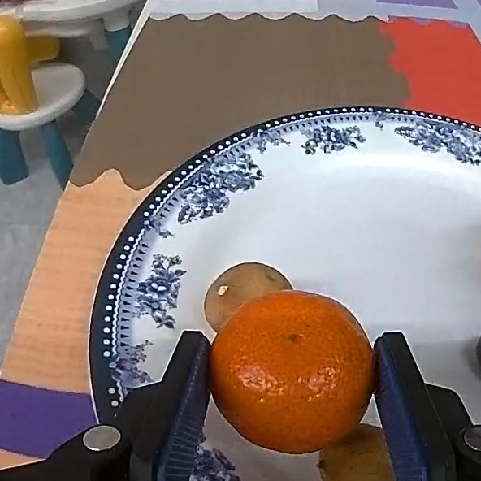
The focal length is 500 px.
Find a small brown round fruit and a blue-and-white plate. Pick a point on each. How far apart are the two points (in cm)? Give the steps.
Small brown round fruit: pixel (236, 283), depth ≈ 15.0 cm
Blue-and-white plate: pixel (380, 210), depth ≈ 20.3 cm
Offset in the image plane ≈ 5.8 cm
Depth offset = 20.3 - 15.0 = 5.3 cm
Straight-line distance = √(offset in the image plane² + depth offset²) = √(5.8² + 5.3²) = 7.9 cm
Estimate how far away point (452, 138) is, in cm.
22.5
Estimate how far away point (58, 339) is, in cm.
15.8
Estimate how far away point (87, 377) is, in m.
0.150
